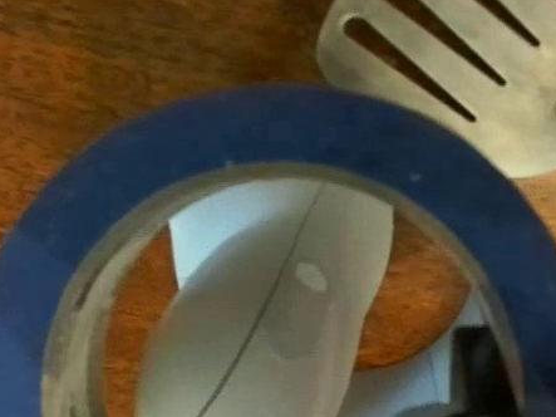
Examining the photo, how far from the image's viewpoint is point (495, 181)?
0.488ft

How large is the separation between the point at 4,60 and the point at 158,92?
0.045 m

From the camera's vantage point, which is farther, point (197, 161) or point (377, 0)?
point (377, 0)

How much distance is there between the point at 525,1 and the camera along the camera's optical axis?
0.225 meters

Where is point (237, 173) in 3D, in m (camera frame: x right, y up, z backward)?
(-0.006, 0.005, -0.152)

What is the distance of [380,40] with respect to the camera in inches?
9.39

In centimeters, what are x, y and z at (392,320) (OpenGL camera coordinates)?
(3.6, -3.5, -28.4)

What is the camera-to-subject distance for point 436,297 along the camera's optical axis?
0.913 ft

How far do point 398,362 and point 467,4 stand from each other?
11.7cm

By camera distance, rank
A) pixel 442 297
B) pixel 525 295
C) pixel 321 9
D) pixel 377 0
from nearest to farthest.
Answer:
1. pixel 525 295
2. pixel 377 0
3. pixel 321 9
4. pixel 442 297

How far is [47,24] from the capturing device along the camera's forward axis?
0.271m

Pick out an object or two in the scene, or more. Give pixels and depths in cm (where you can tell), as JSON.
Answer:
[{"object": "controller", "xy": [265, 341]}, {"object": "blue tape", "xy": [296, 121], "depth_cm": 15.0}, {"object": "slotted spatula", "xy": [485, 15], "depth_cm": 22.8}]

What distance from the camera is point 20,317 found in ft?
0.520

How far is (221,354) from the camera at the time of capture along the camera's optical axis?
0.177 m

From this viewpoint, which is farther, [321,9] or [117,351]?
[117,351]

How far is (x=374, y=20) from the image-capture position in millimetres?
226

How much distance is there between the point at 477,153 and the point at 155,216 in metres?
0.054
